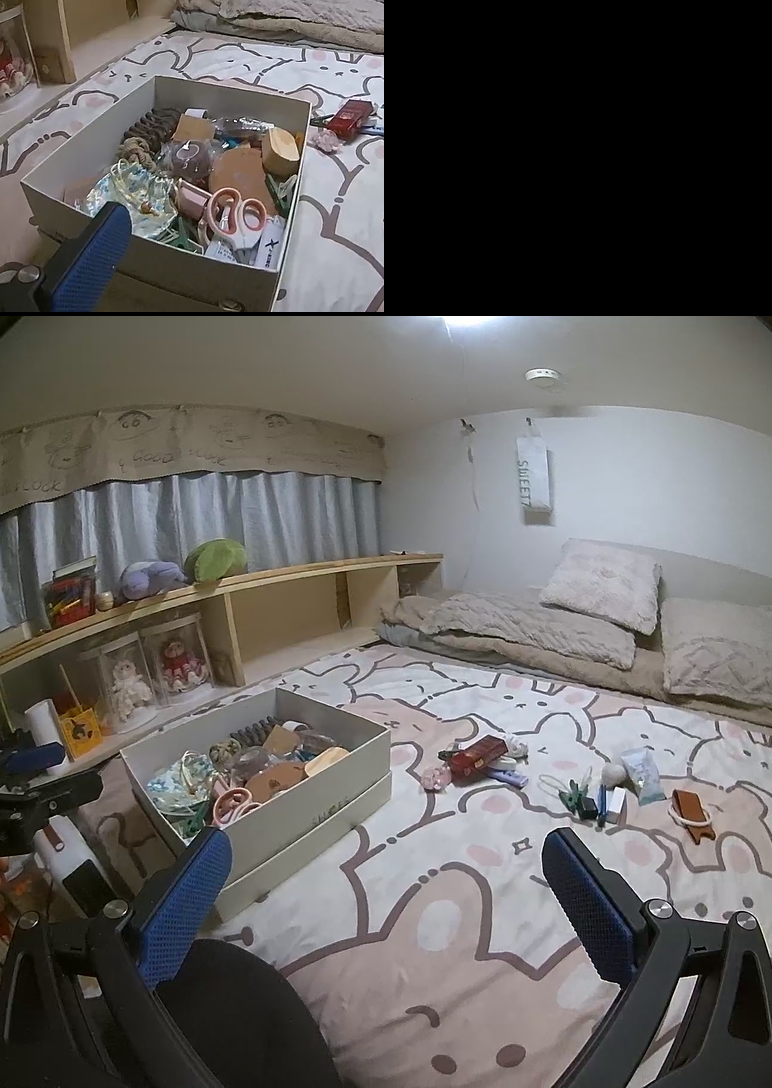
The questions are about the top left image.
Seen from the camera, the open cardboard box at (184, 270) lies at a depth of 0.256 metres.
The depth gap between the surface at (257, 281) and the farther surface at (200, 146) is 0.171 metres.
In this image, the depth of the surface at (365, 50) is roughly 0.936 metres.
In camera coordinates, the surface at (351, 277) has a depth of 0.322 metres.
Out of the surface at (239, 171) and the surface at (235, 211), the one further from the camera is the surface at (239, 171).
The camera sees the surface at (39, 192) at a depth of 0.290 metres.
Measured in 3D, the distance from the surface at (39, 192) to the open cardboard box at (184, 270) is 0.154 metres.
